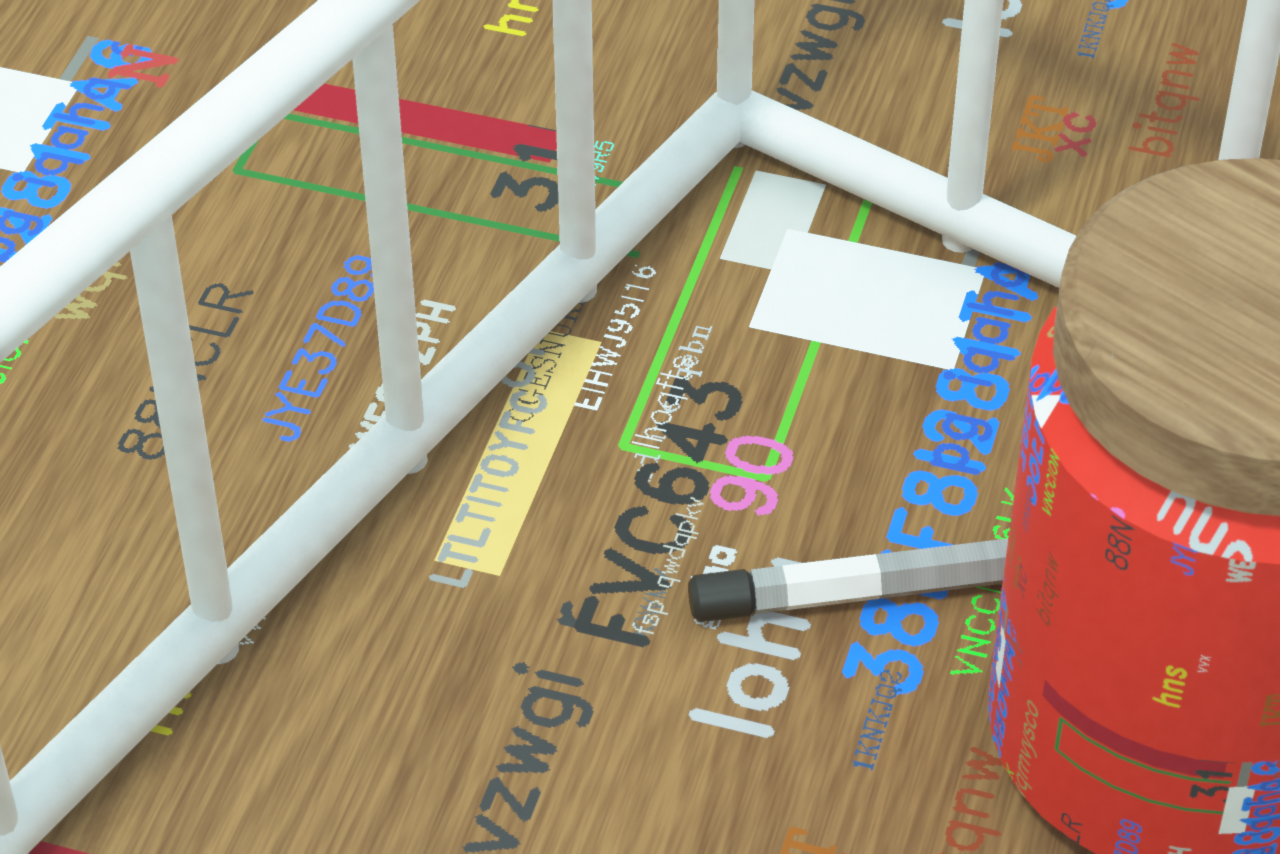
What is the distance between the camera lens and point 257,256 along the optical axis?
583mm

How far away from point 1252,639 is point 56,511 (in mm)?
216

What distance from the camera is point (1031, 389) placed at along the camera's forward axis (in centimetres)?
44.5

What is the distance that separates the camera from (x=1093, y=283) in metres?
0.431

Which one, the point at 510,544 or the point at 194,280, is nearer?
the point at 510,544

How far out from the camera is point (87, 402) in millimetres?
557

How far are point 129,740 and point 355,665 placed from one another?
0.041 m

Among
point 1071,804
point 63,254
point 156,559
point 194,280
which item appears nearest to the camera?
point 63,254

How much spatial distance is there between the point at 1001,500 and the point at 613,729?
0.084 m

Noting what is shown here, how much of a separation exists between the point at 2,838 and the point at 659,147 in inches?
7.53

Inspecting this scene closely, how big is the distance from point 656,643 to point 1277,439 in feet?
0.460

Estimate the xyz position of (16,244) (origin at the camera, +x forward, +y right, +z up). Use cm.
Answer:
(58.5, -11.9, 3.5)

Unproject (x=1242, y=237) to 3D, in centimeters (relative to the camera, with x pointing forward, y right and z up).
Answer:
(43.7, 8.6, 2.7)

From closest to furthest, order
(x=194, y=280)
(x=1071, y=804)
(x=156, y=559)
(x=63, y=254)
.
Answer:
(x=63, y=254) → (x=1071, y=804) → (x=156, y=559) → (x=194, y=280)

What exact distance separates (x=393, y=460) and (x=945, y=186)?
0.121 metres

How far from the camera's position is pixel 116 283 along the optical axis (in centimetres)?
57.8

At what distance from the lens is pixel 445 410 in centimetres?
54.2

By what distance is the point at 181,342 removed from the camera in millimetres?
461

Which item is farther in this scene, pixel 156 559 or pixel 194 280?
pixel 194 280

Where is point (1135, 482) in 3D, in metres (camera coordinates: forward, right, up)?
(0.428, 0.069, -0.008)

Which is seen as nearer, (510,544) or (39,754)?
(39,754)

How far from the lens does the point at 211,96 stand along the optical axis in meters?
0.448

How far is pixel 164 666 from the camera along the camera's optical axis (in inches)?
19.73
